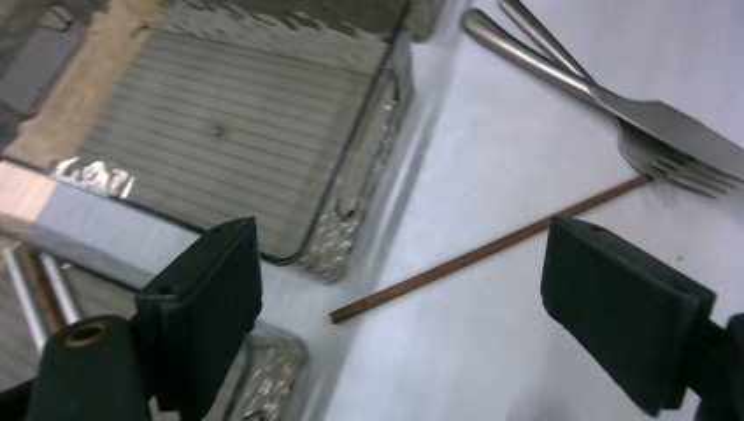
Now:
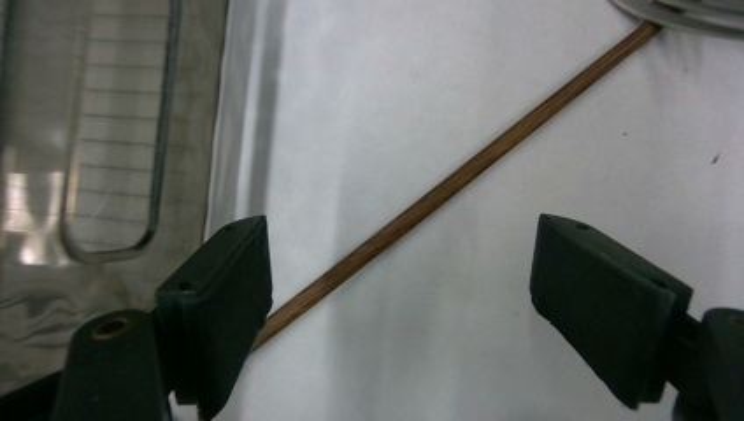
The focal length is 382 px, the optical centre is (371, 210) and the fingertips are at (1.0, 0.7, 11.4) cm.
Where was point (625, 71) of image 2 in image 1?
[630, 197]
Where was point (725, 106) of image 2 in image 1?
[688, 229]
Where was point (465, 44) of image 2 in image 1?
[538, 161]
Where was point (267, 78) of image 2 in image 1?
[418, 153]
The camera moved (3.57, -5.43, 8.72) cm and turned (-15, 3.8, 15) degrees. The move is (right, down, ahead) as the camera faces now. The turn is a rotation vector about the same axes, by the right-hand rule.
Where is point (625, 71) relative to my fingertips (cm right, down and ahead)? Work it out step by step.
Match in image 1: (630, 197)
Lens distortion: small
Corrected for the turn = (630, 197) rotated by (15, -3.8, -15) degrees = (585, 31)
Shift in x = 585 - 625 = -40 px
Pixels from centre = 585 - 371 = 214 px
Depth = (focal length * move right - pixels from centre * move ahead) / shift = (382 * 3.57 - 214 * 8.72) / (-40) = (1363.74 - 1866.08) / (-40) = -502.34 / (-40) = 12.6 cm
Right of the camera = (x - centre x) * depth / focal length = (625 - 371) * 12.6 / 382 = 8.4 cm
Down from the camera = (y - centre y) * depth / focal length = (71 - 210) * 12.6 / 382 = -4.6 cm
Offset = (right, down, depth) - fingertips = (8.4, -4.6, 12.6) - (1.0, 0.7, 11.4) = (7.4, -5.3, 1.2) cm
Between the fingers? no
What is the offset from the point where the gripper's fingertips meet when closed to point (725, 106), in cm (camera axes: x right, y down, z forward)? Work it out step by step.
Match in image 1: (688, 229)
Lens distortion: small
Corrected for the turn = (688, 229) rotated by (15, -3.8, -15) degrees = (643, 50)
Shift in x = 643 - 725 = -82 px
Pixels from centre = 643 - 371 = 272 px
Depth = (focal length * move right - pixels from centre * move ahead) / shift = (382 * 3.57 - 272 * 8.72) / (-82) = (1363.74 - 2371.84) / (-82) = -1008.1 / (-82) = 12.3 cm
Right of the camera = (x - centre x) * depth / focal length = (725 - 371) * 12.3 / 382 = 11.4 cm
Down from the camera = (y - centre y) * depth / focal length = (106 - 210) * 12.3 / 382 = -3.3 cm
Offset = (right, down, depth) - fingertips = (11.4, -3.3, 12.3) - (1.0, 0.7, 11.4) = (10.4, -4.0, 0.9) cm
Between the fingers? no
